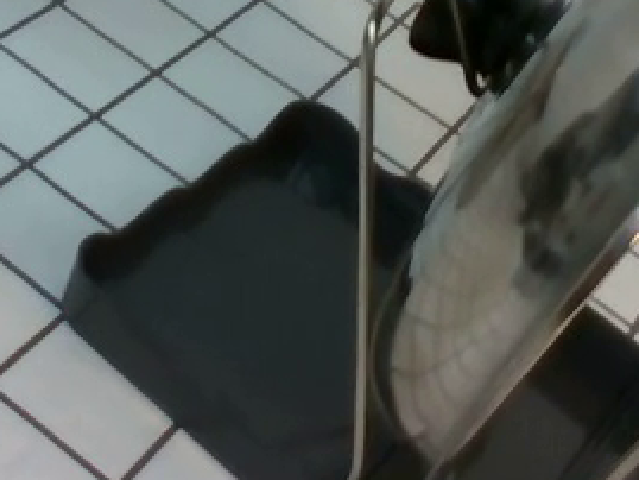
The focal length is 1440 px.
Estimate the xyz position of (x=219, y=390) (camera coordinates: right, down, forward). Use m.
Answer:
(-0.031, 0.047, 0.449)

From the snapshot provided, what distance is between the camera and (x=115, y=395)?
42.7 centimetres

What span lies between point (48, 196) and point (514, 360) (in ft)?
0.747

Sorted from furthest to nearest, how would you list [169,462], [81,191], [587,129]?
[81,191] → [169,462] → [587,129]

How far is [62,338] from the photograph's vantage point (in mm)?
436

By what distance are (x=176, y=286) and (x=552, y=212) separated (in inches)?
8.36

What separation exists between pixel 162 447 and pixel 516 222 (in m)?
0.168

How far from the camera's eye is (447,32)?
1.235 feet

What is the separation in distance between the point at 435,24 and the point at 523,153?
0.096m

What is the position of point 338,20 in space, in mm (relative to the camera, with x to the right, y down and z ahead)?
(8, -93, 608)

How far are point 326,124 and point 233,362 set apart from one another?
0.109 metres

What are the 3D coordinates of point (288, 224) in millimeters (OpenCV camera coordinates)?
(-11, -5, 511)

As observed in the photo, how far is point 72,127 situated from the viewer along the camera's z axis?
50.3 centimetres

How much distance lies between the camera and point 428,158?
56.6 cm

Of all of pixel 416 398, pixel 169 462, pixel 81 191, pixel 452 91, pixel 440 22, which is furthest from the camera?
pixel 452 91

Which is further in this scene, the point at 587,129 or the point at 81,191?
the point at 81,191

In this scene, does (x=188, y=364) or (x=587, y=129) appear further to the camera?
(x=188, y=364)

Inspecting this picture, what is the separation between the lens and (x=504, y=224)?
29.2 cm

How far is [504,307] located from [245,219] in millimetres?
223

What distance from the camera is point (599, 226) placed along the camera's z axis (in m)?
0.273

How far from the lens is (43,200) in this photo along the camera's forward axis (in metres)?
0.474

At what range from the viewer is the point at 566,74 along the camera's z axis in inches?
11.35
